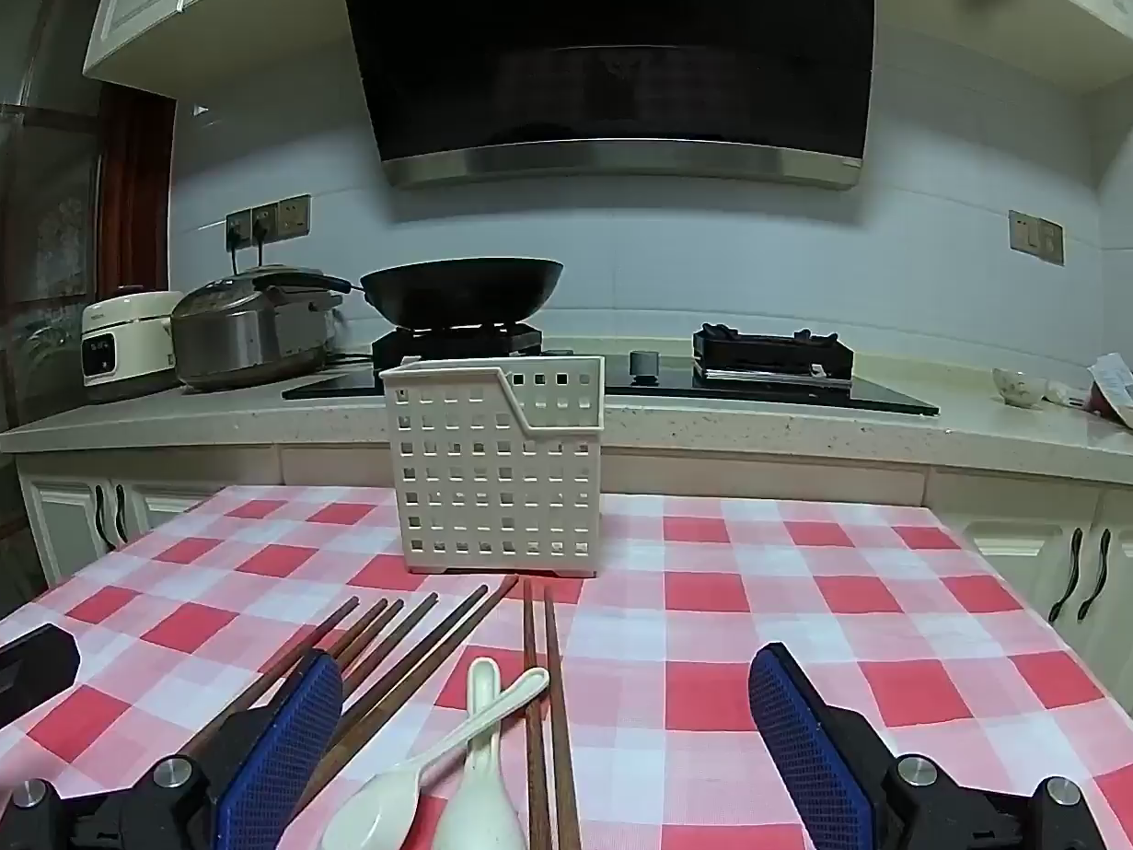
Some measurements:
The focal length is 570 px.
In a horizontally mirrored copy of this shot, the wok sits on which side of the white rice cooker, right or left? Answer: left
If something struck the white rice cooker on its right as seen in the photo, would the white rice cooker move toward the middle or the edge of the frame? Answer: the edge
